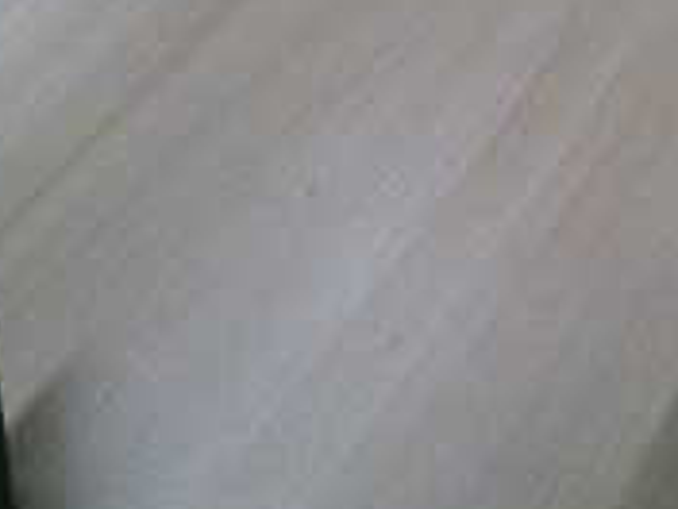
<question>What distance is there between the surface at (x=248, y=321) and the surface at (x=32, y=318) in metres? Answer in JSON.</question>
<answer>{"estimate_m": 0.028}</answer>
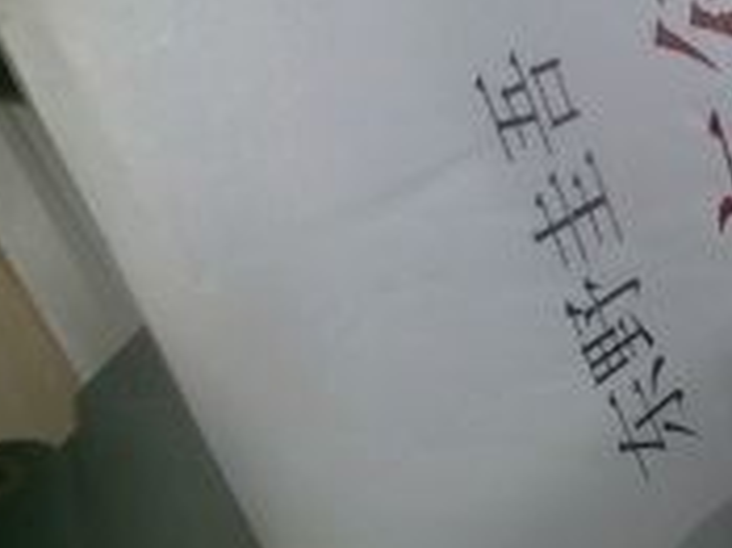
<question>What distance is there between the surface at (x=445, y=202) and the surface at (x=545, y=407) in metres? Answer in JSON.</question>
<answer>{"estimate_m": 0.017}</answer>
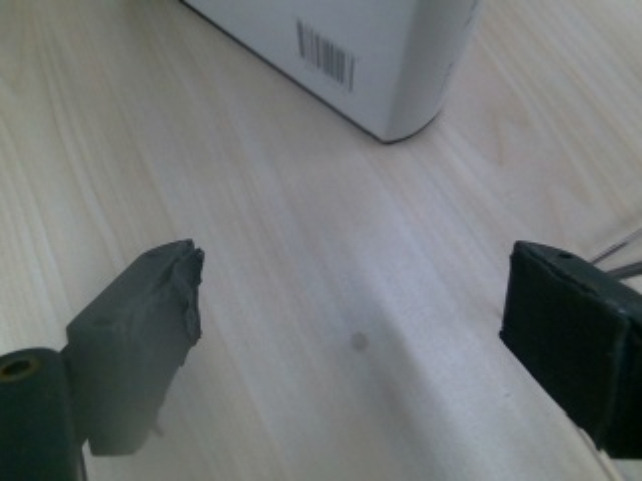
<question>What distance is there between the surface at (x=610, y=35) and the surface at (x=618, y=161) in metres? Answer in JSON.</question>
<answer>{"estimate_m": 0.066}</answer>
